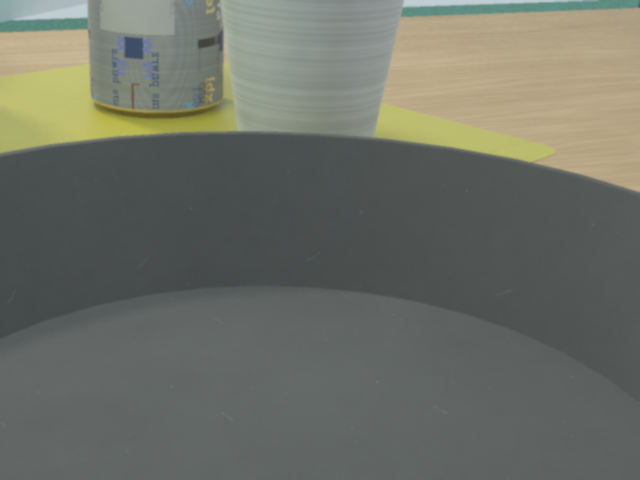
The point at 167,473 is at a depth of 22.7 centimeters.
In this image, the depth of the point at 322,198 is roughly 32.5 centimeters.
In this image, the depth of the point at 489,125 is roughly 52.5 centimeters.
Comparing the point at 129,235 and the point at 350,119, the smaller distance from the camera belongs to the point at 129,235.
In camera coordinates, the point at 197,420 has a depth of 24.7 centimeters.
